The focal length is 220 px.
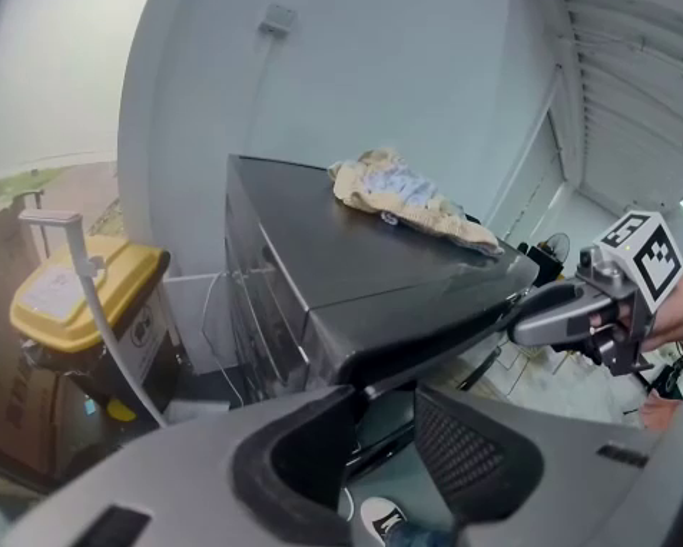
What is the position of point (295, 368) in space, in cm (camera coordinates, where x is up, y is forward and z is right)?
(-6.0, 13.1, -3.0)

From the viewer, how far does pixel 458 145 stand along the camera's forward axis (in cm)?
99.6

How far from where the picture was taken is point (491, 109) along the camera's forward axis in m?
0.923

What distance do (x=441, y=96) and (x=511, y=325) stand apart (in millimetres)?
1095

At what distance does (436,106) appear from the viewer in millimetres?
791

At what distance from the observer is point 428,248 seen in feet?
0.762

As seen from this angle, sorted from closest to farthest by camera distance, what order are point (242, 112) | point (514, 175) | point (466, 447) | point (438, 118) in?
point (466, 447) < point (242, 112) < point (438, 118) < point (514, 175)

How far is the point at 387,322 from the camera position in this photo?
11.3 cm

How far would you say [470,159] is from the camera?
111.4cm

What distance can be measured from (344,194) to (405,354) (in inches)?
9.13

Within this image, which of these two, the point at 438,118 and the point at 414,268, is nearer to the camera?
the point at 414,268

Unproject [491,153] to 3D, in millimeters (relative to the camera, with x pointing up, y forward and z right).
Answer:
(867, 1177, 1015)

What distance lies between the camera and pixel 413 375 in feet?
0.327

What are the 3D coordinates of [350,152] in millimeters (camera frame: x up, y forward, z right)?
(467, 777, 21)

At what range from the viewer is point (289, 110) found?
1.963ft

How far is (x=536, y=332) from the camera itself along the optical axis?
5.53 inches

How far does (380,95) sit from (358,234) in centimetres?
80.1

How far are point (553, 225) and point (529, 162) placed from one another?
2.835 m

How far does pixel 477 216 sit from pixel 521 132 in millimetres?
824

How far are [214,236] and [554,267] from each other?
3043 mm

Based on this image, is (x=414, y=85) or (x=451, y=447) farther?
(x=414, y=85)

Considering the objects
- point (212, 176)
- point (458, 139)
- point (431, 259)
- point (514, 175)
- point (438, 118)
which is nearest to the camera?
point (431, 259)
